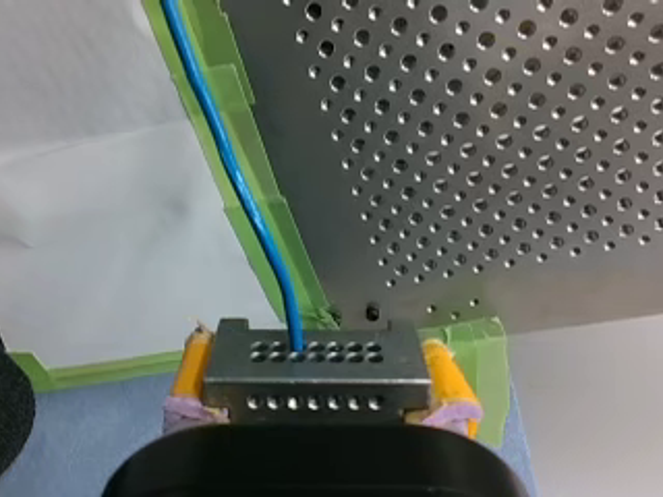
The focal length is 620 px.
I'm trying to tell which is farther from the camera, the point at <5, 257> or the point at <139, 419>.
The point at <139, 419>.
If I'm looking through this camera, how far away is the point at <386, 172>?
15.1 inches.
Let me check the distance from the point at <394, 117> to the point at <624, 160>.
5.2 inches.
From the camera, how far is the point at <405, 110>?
14.1 inches.
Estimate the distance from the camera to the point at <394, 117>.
14.2 inches.
